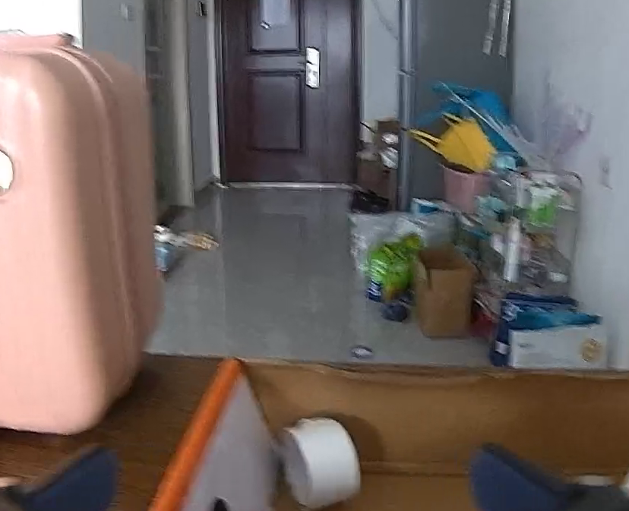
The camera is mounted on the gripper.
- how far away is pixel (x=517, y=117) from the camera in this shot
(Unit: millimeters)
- 2564 millimeters.
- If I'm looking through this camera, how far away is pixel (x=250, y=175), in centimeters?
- 467.4 centimeters.
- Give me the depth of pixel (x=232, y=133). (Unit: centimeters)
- 456.9 centimeters.
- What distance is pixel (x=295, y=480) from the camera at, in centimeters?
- 27.7 centimeters.
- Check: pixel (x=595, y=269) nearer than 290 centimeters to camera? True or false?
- True.
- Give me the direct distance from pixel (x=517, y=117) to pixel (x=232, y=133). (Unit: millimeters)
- 2609 millimeters.
